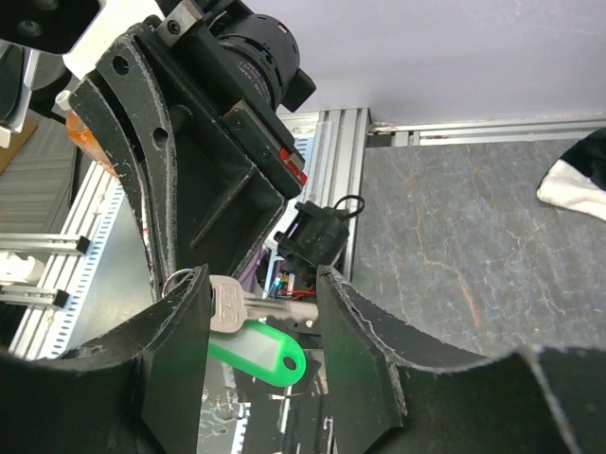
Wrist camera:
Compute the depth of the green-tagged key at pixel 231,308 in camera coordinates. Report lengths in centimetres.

15.0 cm

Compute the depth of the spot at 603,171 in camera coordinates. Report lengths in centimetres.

56.8 cm

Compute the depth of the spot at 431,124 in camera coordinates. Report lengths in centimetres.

75.2 cm

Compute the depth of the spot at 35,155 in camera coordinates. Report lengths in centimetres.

227.1 cm

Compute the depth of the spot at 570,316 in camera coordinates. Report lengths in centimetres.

51.6 cm

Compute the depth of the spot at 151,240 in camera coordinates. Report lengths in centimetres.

15.8 cm

